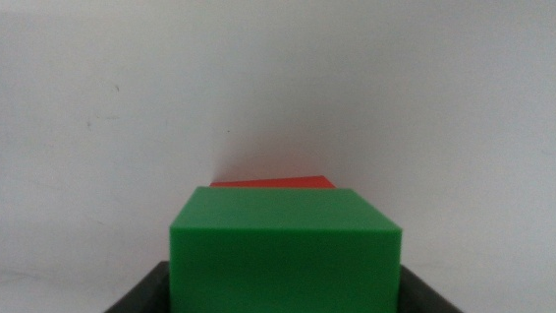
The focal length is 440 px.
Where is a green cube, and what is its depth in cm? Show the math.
Position in the image: (285, 254)
Edge pixels: (170, 270), (399, 270)
Apparent size = 399 - 170 = 229 px
True size ≈ 5.6 cm
Depth = focal length * true size / apparent size = 440 * 5.6 / 229 = 10.8 cm
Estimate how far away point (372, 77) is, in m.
0.193
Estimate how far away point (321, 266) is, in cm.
10.9
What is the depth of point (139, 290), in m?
0.097
